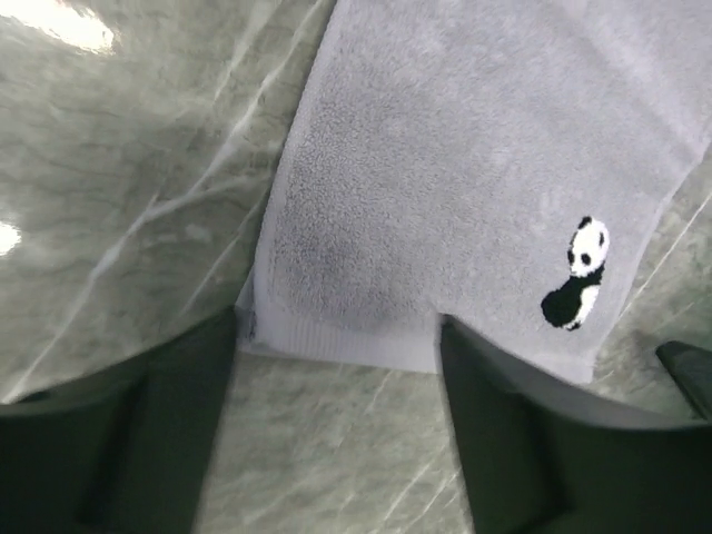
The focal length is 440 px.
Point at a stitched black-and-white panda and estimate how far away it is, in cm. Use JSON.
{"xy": [567, 306], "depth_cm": 26.4}
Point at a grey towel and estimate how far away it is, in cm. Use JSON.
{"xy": [487, 156], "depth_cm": 19.9}
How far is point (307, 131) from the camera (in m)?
0.156
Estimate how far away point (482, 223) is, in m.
0.208
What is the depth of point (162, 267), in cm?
14.7
